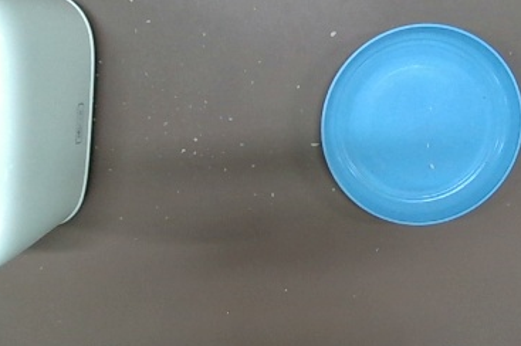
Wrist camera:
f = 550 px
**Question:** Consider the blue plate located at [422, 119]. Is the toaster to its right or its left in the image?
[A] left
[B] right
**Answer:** [A] left

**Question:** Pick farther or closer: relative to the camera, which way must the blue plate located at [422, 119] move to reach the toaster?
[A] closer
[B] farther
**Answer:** [A] closer

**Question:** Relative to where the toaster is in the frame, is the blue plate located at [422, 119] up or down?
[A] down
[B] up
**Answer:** [A] down

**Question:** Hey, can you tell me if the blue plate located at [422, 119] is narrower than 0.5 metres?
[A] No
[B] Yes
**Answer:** [B] Yes

